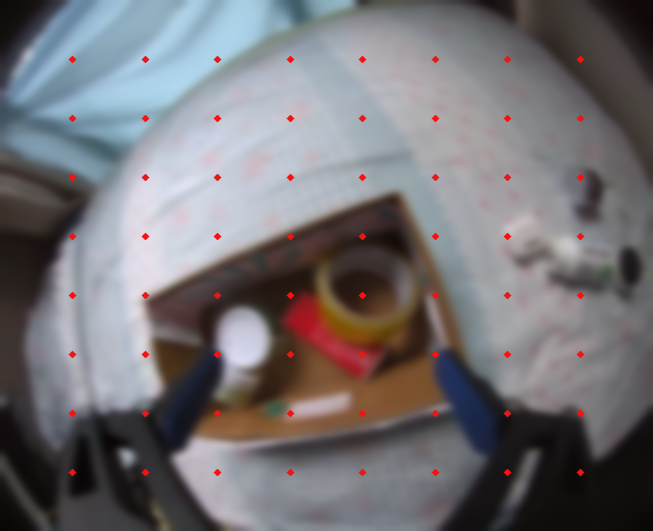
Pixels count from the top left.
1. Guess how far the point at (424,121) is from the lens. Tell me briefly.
Roughly 266mm.
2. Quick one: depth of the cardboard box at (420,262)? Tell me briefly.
About 184mm from the camera.
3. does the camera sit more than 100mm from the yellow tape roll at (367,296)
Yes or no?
yes
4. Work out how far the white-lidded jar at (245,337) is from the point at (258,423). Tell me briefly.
They're about 94mm apart.
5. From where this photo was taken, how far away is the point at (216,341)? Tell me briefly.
Roughly 321mm.
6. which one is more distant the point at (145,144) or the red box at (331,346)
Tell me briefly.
The point at (145,144) is further.
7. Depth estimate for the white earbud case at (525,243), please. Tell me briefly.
Close to 211mm.
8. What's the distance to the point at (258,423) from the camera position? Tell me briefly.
It's roughly 218mm from the lens.
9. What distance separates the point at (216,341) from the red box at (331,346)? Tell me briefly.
Around 180mm.
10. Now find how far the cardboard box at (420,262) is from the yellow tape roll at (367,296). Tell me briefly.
Around 98mm.
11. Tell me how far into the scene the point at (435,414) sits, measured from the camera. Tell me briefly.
Close to 236mm.
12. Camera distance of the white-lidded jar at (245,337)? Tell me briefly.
Looks like 258mm.
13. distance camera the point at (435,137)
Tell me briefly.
It's roughly 262mm from the lens.
